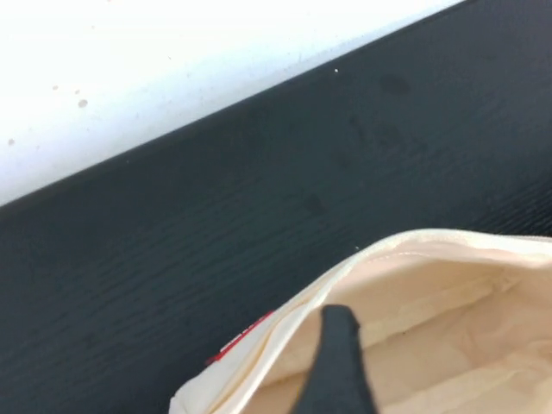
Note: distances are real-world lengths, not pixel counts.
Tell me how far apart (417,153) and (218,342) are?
0.177 m

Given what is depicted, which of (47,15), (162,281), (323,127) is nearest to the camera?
(47,15)

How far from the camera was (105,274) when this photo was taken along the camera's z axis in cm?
28.2

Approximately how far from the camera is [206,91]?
328 mm

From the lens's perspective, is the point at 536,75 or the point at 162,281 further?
the point at 536,75

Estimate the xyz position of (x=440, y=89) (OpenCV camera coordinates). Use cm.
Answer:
(11.7, -8.7, 36.7)

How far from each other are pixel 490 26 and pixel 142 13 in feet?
0.879

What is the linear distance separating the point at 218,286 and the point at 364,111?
0.157m

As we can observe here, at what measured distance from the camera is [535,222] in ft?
1.073

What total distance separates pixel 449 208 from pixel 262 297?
0.433ft

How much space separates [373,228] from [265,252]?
6.8cm

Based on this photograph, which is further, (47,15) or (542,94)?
(542,94)

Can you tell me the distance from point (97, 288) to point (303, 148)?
15.0cm

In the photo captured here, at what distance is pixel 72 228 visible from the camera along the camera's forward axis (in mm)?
294

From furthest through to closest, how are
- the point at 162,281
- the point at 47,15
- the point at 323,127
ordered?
the point at 323,127
the point at 162,281
the point at 47,15

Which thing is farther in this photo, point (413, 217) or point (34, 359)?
point (413, 217)

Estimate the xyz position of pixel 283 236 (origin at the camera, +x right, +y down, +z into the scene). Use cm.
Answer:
(0.6, 1.3, 30.7)

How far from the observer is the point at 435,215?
1.062 ft

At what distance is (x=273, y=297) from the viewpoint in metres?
0.290

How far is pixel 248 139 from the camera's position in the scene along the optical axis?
1.093 ft

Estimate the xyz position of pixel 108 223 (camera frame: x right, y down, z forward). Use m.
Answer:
(-0.093, 0.006, 0.296)

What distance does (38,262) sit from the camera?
28.3 centimetres

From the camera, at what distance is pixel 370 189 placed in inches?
12.88
